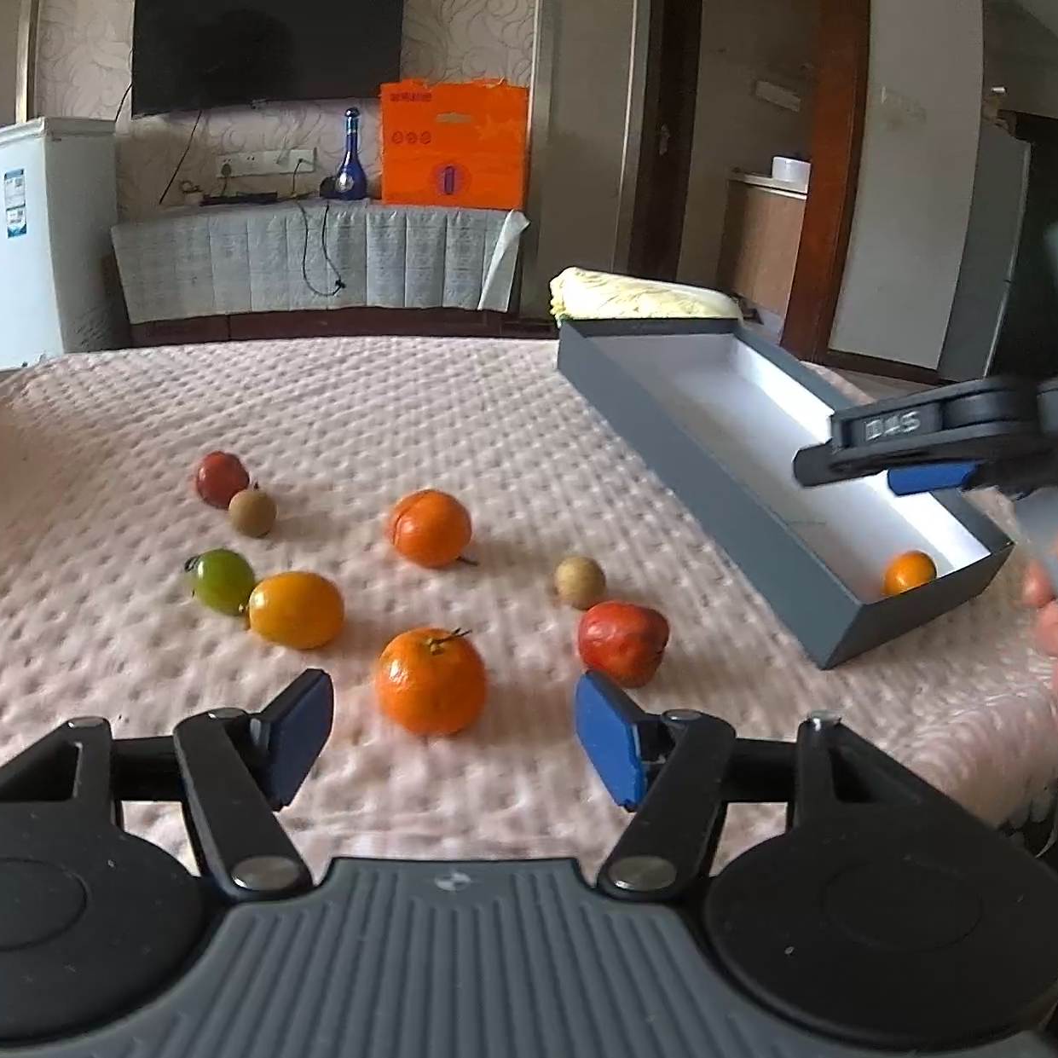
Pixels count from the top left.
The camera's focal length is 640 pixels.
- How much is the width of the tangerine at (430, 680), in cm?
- 4.1 centimeters
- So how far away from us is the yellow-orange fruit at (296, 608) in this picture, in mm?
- 248 millimeters
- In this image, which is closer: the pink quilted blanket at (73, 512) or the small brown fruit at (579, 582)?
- the small brown fruit
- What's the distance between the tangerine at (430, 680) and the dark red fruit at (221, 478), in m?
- 0.193 meters
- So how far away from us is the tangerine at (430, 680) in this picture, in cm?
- 21.2 centimeters
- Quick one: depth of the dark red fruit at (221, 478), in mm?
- 338 millimeters
